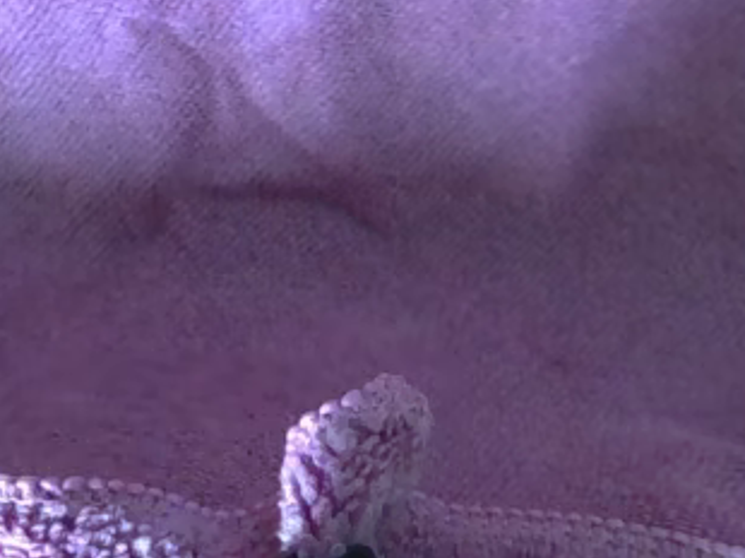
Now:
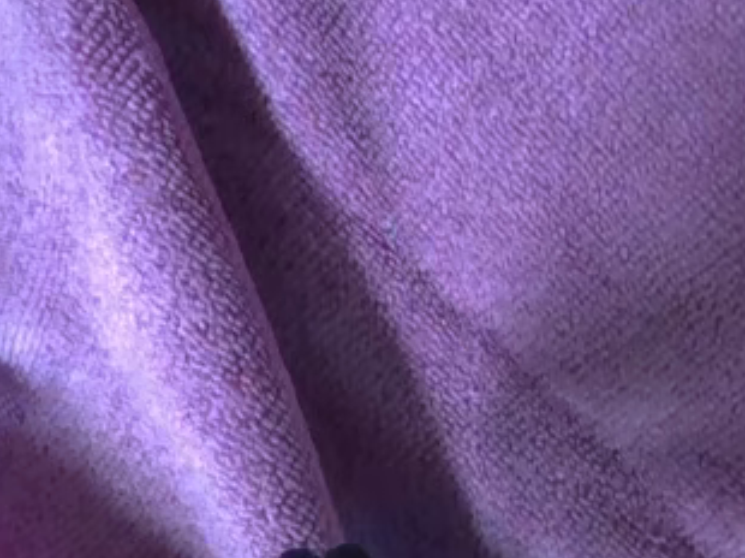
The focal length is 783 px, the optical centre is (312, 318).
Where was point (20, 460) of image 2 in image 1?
out of view
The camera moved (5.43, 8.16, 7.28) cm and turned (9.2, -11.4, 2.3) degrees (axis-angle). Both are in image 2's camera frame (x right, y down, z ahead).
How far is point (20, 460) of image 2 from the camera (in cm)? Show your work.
Match in image 1: out of view, so can't triangulate
Depth ≈ 14.8 cm
